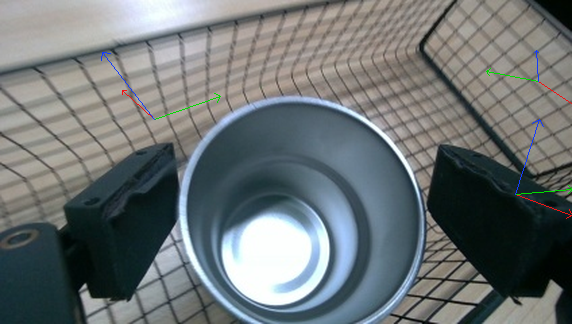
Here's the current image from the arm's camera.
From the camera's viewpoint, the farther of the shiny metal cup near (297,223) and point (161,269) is point (161,269).
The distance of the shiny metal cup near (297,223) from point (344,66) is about 16.7 cm.
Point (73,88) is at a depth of 19.1 cm.
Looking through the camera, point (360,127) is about 9.2 cm away.
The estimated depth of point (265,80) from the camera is 22.0 cm.
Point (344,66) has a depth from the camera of 24.1 cm.
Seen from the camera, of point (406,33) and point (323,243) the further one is point (406,33).
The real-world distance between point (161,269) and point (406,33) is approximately 27.8 cm.
